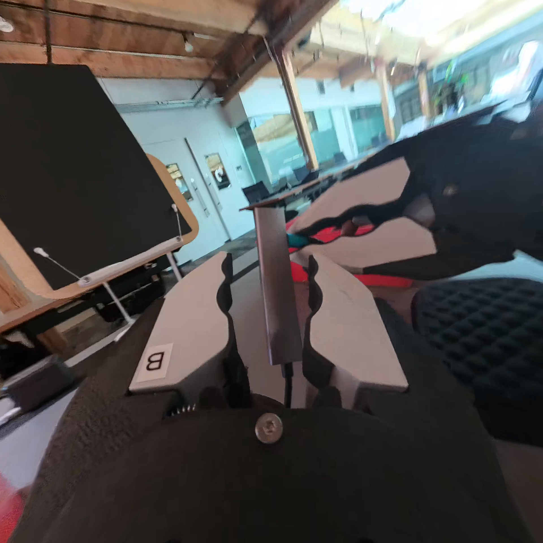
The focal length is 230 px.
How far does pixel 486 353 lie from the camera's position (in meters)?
0.18

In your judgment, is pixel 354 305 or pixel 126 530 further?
pixel 354 305

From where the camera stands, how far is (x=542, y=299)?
21.1 centimetres

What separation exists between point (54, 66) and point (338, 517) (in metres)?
0.81

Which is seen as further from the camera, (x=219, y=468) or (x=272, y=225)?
(x=272, y=225)

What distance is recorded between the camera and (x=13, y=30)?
260.2 centimetres

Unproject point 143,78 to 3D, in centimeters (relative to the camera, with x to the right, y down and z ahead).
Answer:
(-233.7, -353.8, 416.9)

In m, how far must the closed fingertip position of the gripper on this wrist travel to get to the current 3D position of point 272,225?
0.03

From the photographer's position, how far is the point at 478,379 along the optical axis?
0.551 feet

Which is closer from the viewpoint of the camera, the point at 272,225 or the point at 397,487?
the point at 397,487

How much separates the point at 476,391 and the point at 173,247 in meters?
0.54

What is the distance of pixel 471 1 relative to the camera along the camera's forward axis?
4267mm

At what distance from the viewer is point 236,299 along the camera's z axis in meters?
0.51

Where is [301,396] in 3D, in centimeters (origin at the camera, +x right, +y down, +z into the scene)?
(0.7, 3.1, 5.6)

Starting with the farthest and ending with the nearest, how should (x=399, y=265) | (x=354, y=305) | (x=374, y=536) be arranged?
(x=399, y=265) > (x=354, y=305) > (x=374, y=536)

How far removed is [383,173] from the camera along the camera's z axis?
0.484 feet

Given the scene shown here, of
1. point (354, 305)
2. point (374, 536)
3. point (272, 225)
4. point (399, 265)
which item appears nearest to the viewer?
point (374, 536)

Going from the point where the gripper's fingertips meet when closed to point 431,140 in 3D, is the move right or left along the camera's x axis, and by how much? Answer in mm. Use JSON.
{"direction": "right", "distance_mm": 98}

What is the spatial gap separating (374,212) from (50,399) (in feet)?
1.91

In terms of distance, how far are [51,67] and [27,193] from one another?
303 millimetres

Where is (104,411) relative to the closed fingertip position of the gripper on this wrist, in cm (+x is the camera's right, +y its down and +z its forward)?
(-4.1, 4.0, -9.8)

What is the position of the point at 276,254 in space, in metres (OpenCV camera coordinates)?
(0.003, -0.011, 0.152)

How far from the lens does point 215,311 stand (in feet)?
0.30

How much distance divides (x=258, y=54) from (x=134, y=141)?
528.4 centimetres

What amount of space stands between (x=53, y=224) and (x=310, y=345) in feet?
1.82

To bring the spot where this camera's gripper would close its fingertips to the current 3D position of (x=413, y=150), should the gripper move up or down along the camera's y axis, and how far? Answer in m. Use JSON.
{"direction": "up", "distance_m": 0.071}

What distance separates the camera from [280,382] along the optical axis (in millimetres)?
250
